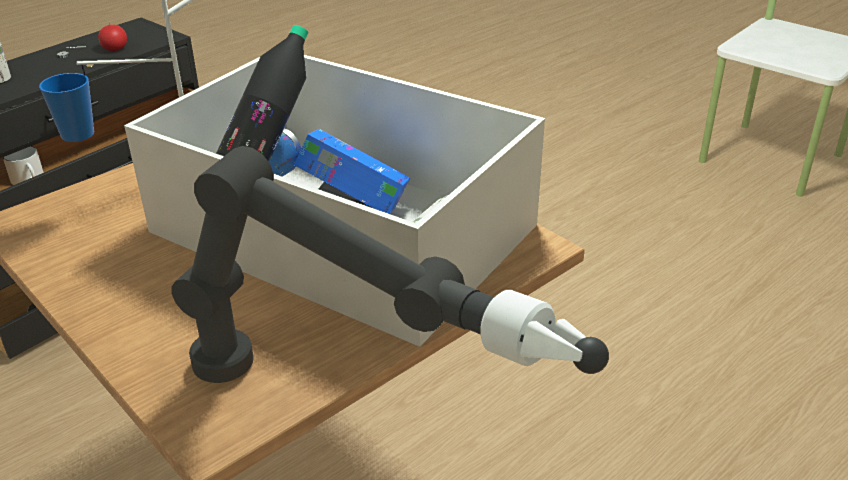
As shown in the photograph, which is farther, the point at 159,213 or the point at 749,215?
the point at 749,215

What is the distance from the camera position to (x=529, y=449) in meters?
2.193

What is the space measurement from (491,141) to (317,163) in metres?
0.321

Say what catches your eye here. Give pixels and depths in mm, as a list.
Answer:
- bottle (268, 97): 1490 mm
- ball (592, 355): 994 mm

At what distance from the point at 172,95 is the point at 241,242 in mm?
1559

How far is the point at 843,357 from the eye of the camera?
245.7 cm

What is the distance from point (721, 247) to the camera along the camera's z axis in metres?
2.902

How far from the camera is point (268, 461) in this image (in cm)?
217.1

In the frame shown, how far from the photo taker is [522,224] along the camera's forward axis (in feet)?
5.130

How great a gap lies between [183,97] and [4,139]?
1053mm

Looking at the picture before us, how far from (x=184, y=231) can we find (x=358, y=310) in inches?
15.08

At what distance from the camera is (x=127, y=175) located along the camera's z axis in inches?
70.65

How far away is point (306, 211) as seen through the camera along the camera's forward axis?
3.627 feet

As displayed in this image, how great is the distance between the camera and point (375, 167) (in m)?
1.607

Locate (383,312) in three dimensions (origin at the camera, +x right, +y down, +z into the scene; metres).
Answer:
(-0.063, 0.113, 1.360)

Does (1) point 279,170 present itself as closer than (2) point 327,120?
Yes

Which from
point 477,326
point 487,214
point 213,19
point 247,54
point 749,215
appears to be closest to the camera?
point 477,326

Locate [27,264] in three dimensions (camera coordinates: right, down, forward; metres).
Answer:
(-0.699, 0.043, 1.543)
